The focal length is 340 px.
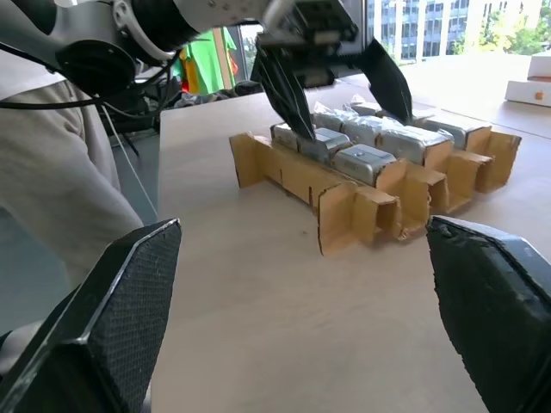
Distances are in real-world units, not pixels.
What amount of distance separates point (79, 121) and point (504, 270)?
719 millimetres

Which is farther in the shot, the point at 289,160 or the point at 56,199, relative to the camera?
the point at 56,199

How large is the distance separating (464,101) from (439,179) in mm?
339

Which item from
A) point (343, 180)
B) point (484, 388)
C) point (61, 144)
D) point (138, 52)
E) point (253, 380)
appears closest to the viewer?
point (484, 388)

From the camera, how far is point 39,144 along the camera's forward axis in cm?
56.1

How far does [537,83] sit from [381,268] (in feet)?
1.278

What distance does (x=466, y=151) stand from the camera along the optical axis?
241 millimetres

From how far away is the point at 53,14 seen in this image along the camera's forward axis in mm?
285

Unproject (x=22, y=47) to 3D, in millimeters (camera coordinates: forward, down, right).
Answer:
(284, -134, -211)

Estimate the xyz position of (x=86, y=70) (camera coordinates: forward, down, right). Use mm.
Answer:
(299, -120, -165)

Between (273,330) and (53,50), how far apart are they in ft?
0.968

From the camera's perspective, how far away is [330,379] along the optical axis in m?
0.143

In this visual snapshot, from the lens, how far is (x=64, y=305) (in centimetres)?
6.0

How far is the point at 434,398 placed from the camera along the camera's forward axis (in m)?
0.127

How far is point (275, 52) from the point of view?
0.766ft

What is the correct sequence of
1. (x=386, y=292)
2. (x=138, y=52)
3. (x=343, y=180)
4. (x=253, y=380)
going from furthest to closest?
(x=138, y=52)
(x=343, y=180)
(x=386, y=292)
(x=253, y=380)

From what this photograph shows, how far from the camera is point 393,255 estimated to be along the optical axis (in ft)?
0.689

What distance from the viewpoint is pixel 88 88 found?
31.4 cm

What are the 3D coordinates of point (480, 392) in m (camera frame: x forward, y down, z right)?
(0.072, 0.040, 0.045)

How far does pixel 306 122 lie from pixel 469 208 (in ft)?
0.441

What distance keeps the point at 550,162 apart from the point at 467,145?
10.4 cm

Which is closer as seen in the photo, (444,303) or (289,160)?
(444,303)

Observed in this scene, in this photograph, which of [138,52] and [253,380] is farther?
[138,52]
